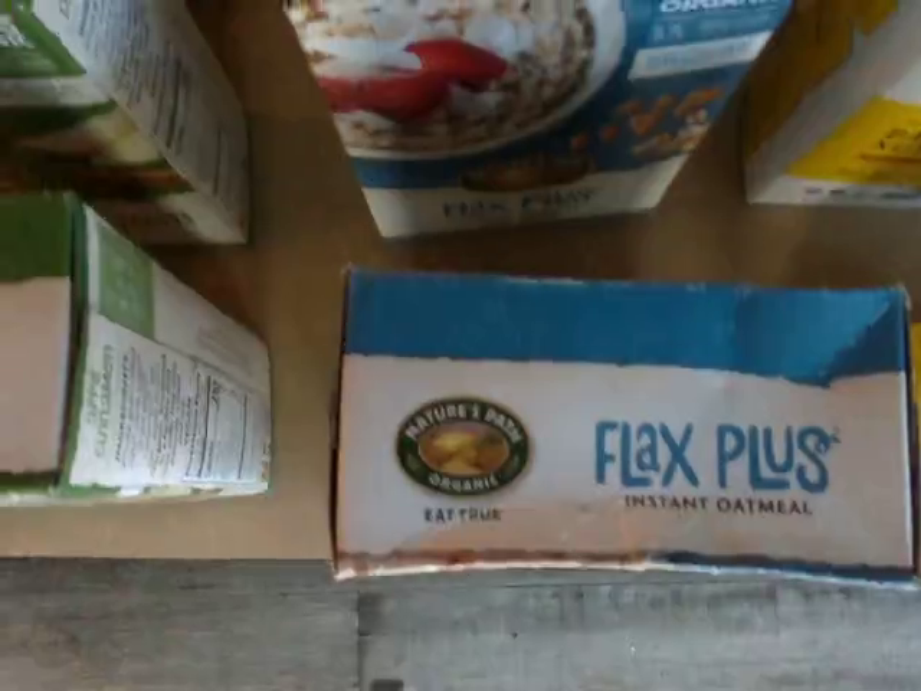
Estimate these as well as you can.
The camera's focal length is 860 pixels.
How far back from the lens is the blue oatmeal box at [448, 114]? ~25.7cm.
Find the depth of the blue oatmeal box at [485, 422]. ~18.8cm.
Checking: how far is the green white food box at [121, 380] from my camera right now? ~20.7cm.
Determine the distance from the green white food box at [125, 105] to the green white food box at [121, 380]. ~9.2cm.
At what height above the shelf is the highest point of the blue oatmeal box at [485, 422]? ~20.1cm.
